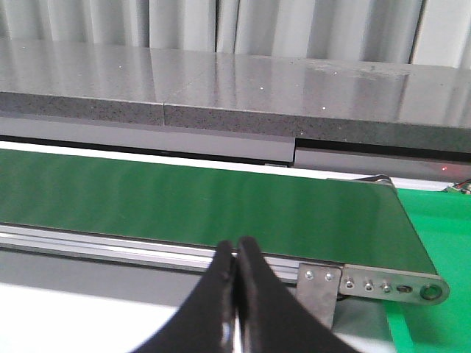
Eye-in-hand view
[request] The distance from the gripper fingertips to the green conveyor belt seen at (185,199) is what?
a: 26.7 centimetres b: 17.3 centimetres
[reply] a
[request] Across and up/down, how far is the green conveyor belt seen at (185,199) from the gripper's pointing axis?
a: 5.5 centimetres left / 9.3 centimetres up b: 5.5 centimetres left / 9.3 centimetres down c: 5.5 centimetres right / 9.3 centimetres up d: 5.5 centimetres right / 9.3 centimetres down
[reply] b
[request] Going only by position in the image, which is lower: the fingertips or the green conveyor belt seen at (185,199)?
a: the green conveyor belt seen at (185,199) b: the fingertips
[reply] b
